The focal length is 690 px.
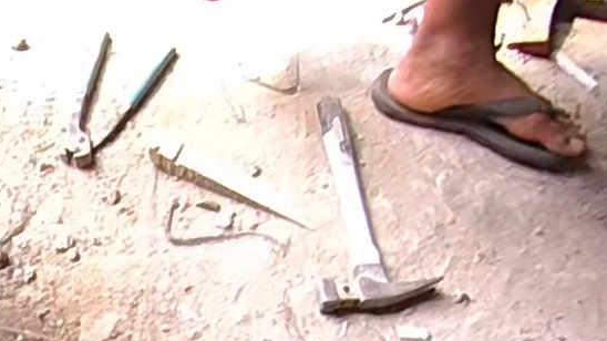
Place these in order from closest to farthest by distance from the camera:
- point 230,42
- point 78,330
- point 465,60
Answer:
point 78,330 → point 465,60 → point 230,42

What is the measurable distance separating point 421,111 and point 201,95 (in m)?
0.274

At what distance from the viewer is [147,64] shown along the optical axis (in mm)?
905

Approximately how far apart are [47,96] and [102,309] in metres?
0.322

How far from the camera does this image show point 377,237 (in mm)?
784

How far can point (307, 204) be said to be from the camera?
2.658ft

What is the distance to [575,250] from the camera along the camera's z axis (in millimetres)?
838

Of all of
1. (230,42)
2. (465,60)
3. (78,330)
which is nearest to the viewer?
(78,330)

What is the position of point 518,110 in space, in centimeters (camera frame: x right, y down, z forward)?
(23.8, -6.5, 85.1)

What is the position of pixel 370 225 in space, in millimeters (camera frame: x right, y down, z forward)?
(71, 63, 784)

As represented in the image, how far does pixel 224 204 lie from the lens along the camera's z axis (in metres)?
0.784

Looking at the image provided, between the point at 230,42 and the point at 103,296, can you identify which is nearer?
the point at 103,296

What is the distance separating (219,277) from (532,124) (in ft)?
1.309

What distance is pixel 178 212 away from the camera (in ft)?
2.506

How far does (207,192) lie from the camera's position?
2.584 ft

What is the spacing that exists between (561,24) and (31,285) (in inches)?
32.28

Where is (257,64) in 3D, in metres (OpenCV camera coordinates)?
(-0.066, -0.140, 0.941)

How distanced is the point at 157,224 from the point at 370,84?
1.148ft

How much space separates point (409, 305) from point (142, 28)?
1.682ft

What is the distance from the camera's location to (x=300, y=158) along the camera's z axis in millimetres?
850

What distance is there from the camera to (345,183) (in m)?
0.819

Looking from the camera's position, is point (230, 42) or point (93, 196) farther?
point (230, 42)
